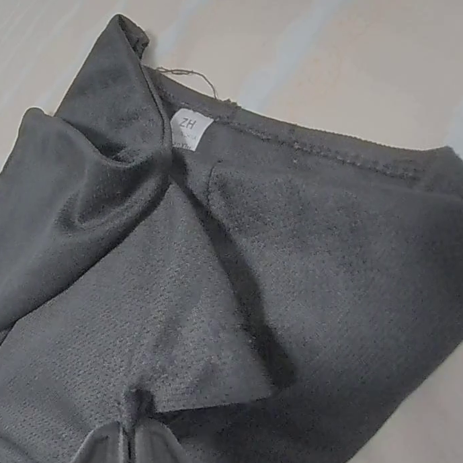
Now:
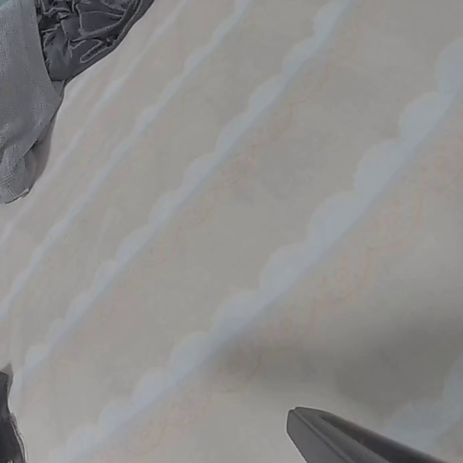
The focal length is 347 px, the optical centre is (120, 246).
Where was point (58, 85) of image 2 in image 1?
out of view
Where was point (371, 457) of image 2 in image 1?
on the gripper
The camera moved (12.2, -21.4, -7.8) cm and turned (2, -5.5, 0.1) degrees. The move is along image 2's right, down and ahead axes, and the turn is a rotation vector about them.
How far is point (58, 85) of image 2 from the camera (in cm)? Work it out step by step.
Match in image 1: out of view, so can't triangulate
Depth ≈ 38.0 cm
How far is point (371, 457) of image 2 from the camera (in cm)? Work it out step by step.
Match in image 1: it moves with the camera, so can't triangulate
Depth ≈ 5.6 cm
